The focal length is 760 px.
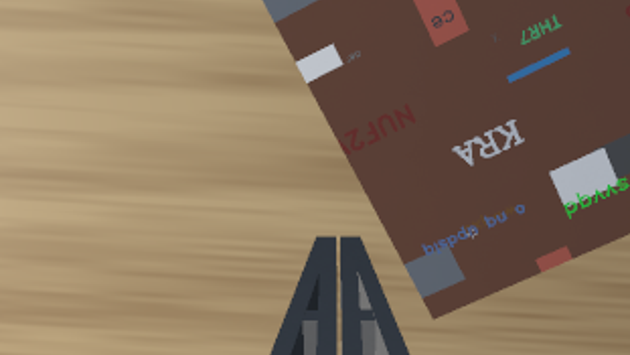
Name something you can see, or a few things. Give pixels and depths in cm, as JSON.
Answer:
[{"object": "book", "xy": [513, 13], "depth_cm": 19.0}]

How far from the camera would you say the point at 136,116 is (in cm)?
23.2

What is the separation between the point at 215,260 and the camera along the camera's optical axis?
0.816 feet

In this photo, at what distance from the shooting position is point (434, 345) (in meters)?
0.26

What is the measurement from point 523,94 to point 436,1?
3.4 centimetres

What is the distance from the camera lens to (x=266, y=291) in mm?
252

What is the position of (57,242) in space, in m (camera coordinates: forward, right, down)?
(0.248, -0.084, 0.021)

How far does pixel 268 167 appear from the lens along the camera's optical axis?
0.777ft

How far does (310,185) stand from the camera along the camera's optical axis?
23.9 centimetres

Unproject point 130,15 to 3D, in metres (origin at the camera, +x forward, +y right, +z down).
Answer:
(0.221, -0.054, -0.047)

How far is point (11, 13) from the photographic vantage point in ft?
0.73

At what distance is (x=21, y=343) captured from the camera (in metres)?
0.26

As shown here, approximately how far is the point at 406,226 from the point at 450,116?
0.110 feet
